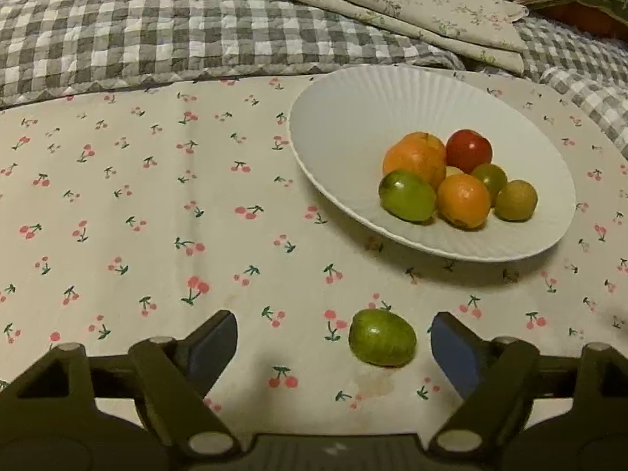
Q1. How broad is the green fruit @ (382, 338)?
[1] 0.017 metres
[2] 0.034 metres
[3] 0.148 metres
[4] 0.071 metres
A1. 2

Q2. If I'm looking through this camera, how far away is the green fruit @ (382, 338)?
[1] 0.095 metres
[2] 0.196 metres
A2. 2

Q3. Range to the white ribbed plate @ (354, 113)?
[1] 0.091 metres
[2] 0.171 metres
[3] 0.048 metres
[4] 0.322 metres
A3. 4

